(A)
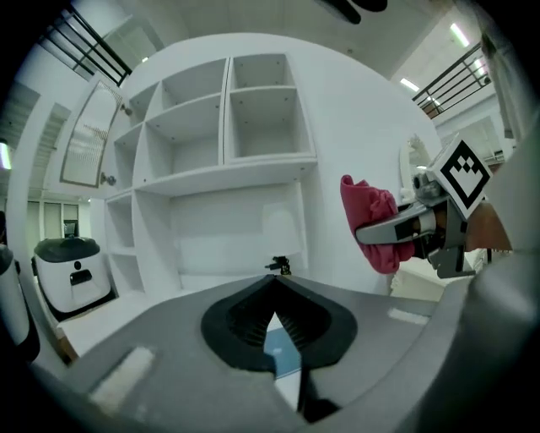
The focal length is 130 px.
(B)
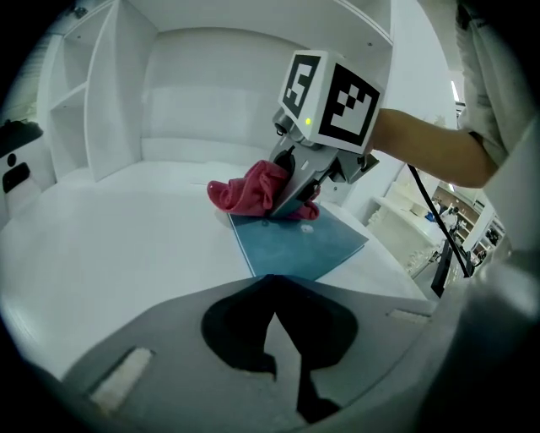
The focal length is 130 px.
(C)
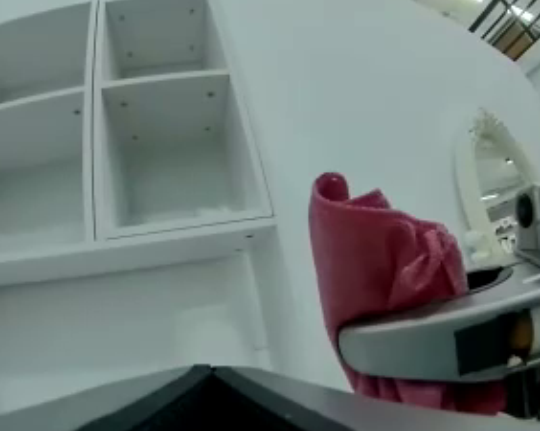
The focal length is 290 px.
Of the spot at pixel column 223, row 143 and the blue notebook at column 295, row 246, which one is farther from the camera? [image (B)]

The spot at pixel column 223, row 143

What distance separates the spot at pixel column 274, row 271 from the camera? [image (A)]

About 22.8 inches

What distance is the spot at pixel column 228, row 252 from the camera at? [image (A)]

About 23.3 inches

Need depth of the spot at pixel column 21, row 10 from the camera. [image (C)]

About 31.0 inches

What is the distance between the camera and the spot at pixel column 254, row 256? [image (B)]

About 5.4 inches

